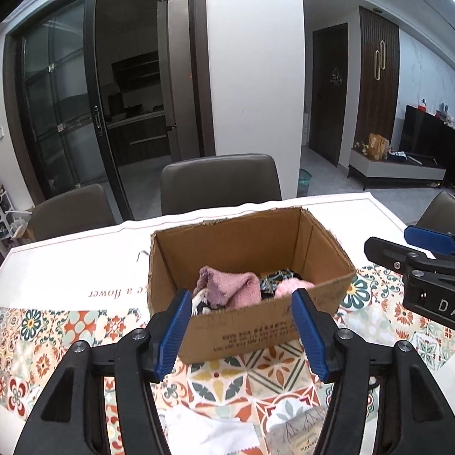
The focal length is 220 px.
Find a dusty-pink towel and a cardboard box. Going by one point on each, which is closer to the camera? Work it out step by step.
Dusty-pink towel: pixel (233, 291), depth ~ 29.1 cm
Cardboard box: pixel (262, 244), depth ~ 34.7 cm
Compare the depths: 29.1 < 34.7
Closer to the camera: dusty-pink towel
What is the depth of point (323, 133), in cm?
278.6
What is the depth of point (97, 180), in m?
1.319
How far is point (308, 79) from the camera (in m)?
2.663
